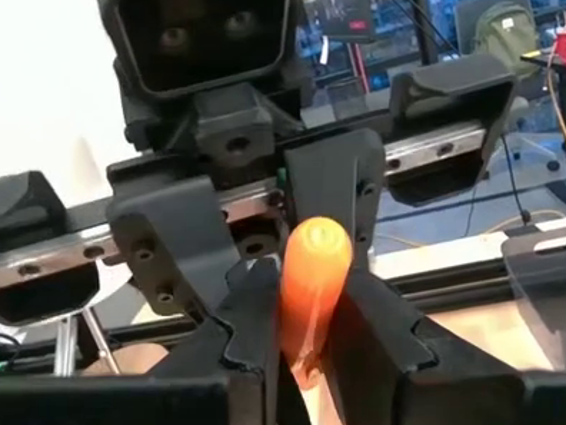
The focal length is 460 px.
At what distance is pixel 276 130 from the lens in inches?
5.85

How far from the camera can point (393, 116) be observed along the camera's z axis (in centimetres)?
15.9

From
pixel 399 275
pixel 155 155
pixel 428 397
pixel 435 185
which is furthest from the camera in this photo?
pixel 399 275

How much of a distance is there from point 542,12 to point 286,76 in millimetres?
3888

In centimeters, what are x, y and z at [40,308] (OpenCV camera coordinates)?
(-8.7, 3.4, 16.1)

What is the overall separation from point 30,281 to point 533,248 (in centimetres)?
54.9

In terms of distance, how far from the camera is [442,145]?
16.2 centimetres

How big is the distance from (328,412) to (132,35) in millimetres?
465

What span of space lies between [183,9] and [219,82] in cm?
3.0

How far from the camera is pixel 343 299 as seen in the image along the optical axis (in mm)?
85

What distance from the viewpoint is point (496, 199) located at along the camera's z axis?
2.951m

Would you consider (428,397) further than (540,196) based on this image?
No

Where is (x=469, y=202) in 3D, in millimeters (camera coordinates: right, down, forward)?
(1191, -67, 3006)

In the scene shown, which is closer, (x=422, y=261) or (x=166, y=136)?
(x=166, y=136)

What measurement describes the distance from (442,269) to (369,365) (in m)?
0.620

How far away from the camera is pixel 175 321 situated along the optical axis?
2.382ft

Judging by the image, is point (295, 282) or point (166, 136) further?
point (166, 136)

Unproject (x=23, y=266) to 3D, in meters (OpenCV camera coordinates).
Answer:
(-0.081, 0.017, 0.141)

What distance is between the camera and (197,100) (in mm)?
138

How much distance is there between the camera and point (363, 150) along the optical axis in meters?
0.134

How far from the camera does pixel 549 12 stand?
326.4cm

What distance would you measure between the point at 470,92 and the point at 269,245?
0.086 m

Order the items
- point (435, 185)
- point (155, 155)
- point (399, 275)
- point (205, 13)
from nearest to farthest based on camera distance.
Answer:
point (205, 13) < point (155, 155) < point (435, 185) < point (399, 275)
